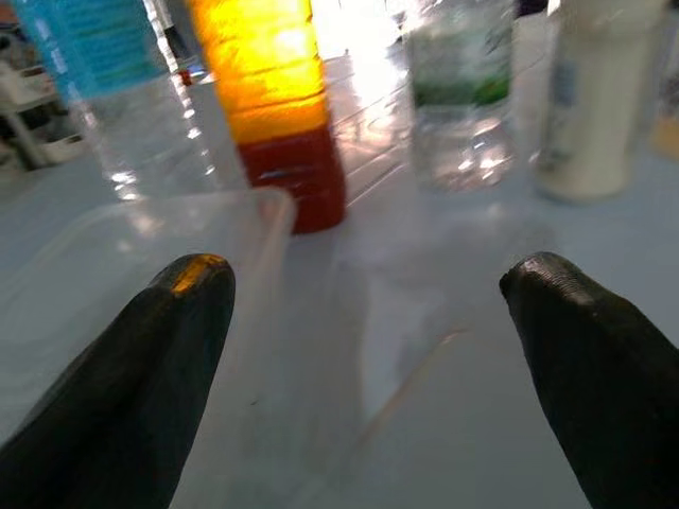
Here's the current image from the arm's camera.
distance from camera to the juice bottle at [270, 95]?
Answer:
about 21.7 centimetres
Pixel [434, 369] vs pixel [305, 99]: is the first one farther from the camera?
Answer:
no
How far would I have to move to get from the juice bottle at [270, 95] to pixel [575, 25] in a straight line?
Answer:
about 14.6 centimetres
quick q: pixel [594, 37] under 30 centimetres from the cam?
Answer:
yes
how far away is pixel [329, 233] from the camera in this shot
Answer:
about 24.2 centimetres
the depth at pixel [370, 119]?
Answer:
about 39.7 centimetres
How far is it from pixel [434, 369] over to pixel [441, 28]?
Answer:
about 17.0 centimetres
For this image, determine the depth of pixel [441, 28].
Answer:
about 21.7 centimetres
